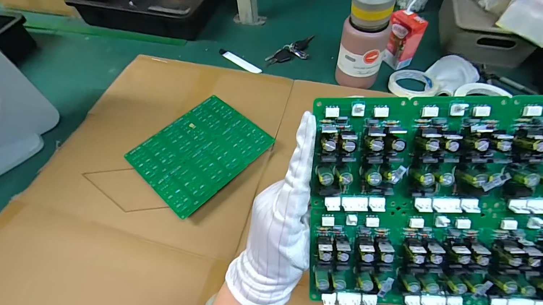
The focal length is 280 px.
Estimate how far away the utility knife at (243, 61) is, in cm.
70.9
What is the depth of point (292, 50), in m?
0.710
